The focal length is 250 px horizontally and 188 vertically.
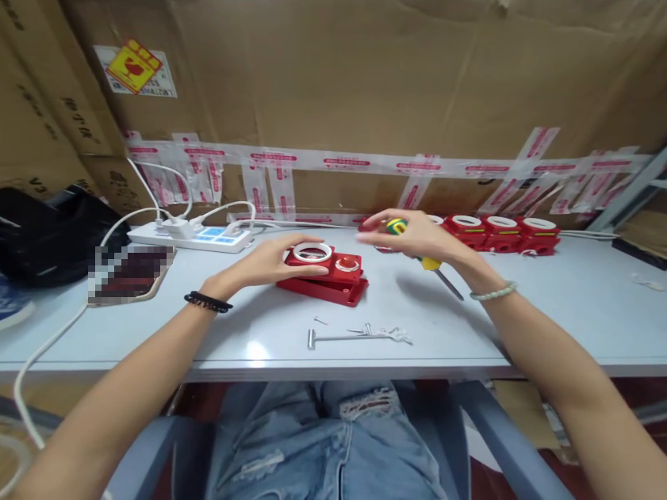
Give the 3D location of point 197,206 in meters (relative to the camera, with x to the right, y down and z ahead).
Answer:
(-0.292, -0.123, 0.542)

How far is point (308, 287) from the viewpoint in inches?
13.97

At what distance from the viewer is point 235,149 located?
1.454ft

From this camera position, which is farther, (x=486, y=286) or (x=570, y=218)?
(x=570, y=218)

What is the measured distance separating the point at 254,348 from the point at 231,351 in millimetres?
25

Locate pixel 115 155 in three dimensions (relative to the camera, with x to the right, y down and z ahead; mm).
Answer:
(-384, -221, 444)

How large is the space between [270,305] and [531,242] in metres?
0.511

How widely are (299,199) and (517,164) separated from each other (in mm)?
423

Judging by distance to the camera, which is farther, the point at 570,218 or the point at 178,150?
the point at 570,218

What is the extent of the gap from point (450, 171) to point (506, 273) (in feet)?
0.930

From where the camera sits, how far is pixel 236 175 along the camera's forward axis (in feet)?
1.584

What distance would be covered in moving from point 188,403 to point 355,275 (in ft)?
3.136

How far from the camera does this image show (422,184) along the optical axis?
488mm

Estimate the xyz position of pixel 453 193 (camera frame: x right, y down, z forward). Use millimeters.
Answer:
(253, -157, 522)

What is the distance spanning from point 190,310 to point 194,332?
2.9 cm

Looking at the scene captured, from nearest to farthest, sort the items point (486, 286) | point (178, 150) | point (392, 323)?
point (486, 286), point (392, 323), point (178, 150)

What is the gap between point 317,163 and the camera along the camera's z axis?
0.452m

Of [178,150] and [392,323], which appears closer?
[392,323]

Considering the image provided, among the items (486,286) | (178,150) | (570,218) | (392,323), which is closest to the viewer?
(486,286)

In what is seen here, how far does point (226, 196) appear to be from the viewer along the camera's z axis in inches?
20.43

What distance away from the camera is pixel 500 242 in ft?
1.637

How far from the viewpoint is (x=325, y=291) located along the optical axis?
345 millimetres

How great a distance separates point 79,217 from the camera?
40.4 cm
